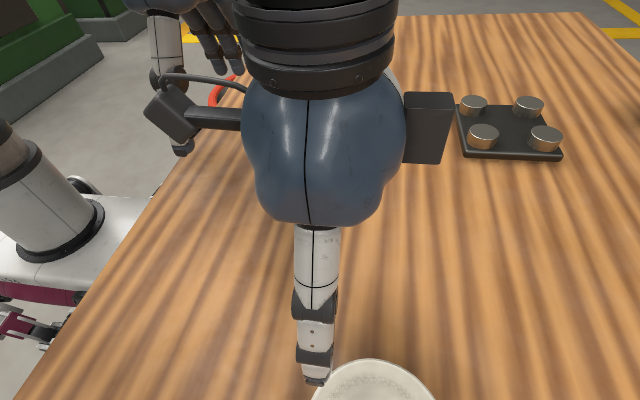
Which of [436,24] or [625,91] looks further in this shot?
[436,24]

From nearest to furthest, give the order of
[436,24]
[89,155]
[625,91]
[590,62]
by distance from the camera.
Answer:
[625,91] → [590,62] → [436,24] → [89,155]

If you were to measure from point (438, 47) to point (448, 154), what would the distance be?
471 millimetres

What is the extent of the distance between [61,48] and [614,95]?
3517 mm

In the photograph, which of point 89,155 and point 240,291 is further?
point 89,155

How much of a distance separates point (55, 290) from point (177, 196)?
47.8cm

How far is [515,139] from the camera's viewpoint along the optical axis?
55.9 centimetres

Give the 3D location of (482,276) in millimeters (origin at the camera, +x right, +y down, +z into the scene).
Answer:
(212, 100, 407)

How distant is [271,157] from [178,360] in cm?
34.4

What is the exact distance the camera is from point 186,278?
0.435m

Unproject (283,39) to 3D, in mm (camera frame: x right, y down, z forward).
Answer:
(-11, -50, 97)

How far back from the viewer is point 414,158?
0.150m

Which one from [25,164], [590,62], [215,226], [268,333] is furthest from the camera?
[590,62]

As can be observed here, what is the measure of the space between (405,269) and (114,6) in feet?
12.910

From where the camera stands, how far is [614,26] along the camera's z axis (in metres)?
2.668

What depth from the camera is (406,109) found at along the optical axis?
0.435 feet

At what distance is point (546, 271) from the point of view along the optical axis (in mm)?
405

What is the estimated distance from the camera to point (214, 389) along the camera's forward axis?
34.0 cm

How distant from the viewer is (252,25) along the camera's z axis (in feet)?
0.326

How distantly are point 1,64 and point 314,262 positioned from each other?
3.160 metres

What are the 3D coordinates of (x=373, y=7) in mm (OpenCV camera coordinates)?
(16, -59, 96)

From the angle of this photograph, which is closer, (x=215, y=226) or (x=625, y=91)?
(x=215, y=226)

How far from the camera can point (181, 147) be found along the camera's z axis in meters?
0.273
